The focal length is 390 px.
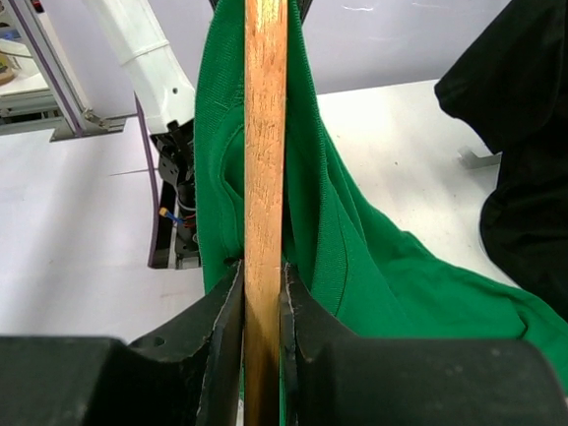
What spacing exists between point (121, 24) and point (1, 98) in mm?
618

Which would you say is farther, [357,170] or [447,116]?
[447,116]

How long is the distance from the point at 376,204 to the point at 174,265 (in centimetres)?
29.2

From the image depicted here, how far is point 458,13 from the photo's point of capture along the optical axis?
74.3 centimetres

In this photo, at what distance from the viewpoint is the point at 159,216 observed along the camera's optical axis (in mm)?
565

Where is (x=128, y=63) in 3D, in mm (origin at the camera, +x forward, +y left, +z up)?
(428, 172, 165)

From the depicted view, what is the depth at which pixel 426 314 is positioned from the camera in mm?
406

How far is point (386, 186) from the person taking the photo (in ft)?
1.90

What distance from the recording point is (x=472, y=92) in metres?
0.40

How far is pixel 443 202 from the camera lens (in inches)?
21.41

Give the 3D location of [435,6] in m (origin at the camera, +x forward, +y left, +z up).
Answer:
(0.730, -0.284, 0.387)

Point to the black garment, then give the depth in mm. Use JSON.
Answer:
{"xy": [538, 132], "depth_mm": 455}

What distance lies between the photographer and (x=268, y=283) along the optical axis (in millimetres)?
113

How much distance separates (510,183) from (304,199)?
0.44 meters

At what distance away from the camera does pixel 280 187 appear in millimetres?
109

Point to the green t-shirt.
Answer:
[370, 251]

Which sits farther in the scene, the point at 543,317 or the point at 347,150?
the point at 347,150

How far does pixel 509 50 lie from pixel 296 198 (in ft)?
1.10

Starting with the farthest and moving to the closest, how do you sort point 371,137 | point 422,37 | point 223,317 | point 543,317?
1. point 422,37
2. point 371,137
3. point 543,317
4. point 223,317
